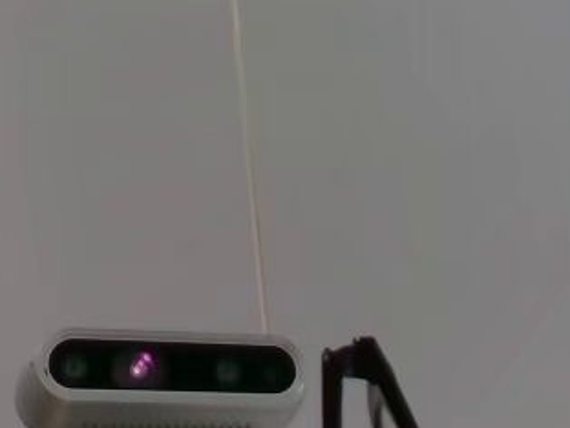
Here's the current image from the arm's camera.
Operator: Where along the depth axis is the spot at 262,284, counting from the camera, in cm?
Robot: approximately 79.5 centimeters
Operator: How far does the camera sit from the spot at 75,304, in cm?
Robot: approximately 77.7 centimeters
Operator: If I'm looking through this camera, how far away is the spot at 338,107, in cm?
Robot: approximately 80.2 centimeters
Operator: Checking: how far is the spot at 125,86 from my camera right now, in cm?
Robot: approximately 78.1 centimeters
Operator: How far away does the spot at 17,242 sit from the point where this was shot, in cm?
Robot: approximately 77.1 centimeters
